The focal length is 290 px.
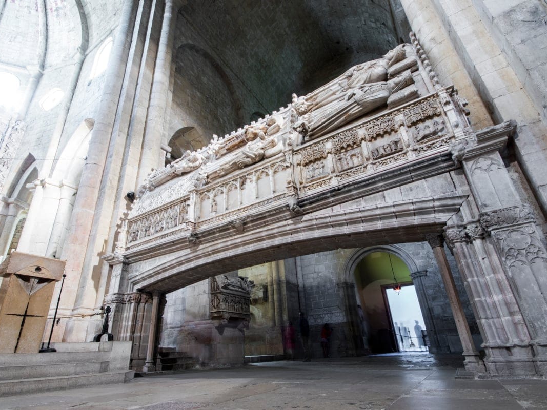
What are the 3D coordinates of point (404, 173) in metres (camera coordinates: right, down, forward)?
(2.01, -0.48, 4.59)

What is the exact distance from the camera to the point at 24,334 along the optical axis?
420 cm

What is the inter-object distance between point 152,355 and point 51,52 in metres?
22.3

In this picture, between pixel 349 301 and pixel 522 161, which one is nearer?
pixel 522 161

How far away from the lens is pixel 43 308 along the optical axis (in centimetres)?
440

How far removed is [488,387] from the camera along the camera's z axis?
8.42 feet

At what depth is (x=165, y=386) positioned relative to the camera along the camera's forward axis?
3688mm

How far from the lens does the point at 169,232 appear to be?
714cm

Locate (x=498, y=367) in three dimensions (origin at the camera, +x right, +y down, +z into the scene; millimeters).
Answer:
(2396, 1737, 3230)

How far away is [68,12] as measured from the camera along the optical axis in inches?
725

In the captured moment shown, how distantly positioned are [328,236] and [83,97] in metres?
15.5

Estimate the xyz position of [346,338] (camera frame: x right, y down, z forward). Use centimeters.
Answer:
(277, 513, 1135)

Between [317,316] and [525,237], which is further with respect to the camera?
[317,316]

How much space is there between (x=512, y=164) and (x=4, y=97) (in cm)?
2520

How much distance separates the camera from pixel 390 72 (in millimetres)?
6143

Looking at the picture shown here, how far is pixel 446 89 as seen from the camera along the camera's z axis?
4.87m

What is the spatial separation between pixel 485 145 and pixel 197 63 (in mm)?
14604

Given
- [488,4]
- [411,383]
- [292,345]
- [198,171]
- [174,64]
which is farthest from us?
[174,64]

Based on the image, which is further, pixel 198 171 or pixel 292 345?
pixel 292 345

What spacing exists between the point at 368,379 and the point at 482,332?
4.72ft

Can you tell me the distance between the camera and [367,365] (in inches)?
240

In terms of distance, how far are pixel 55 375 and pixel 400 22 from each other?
38.7 ft

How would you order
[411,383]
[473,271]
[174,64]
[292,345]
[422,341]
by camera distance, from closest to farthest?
[411,383]
[473,271]
[292,345]
[174,64]
[422,341]
